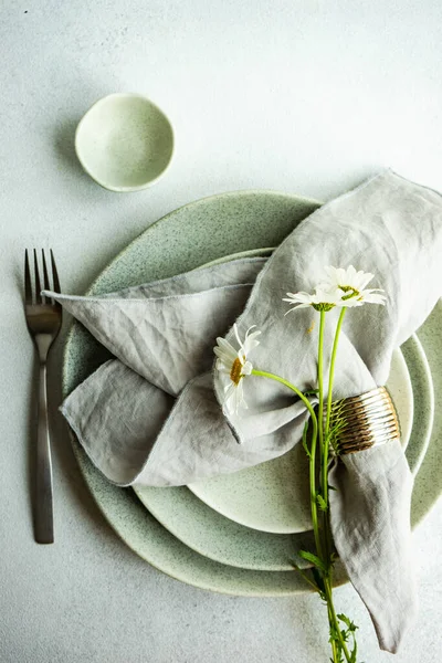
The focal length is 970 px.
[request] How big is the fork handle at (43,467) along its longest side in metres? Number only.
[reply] 0.129
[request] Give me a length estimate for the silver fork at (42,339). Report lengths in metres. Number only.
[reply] 0.207
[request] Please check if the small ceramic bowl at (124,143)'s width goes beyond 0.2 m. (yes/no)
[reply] no
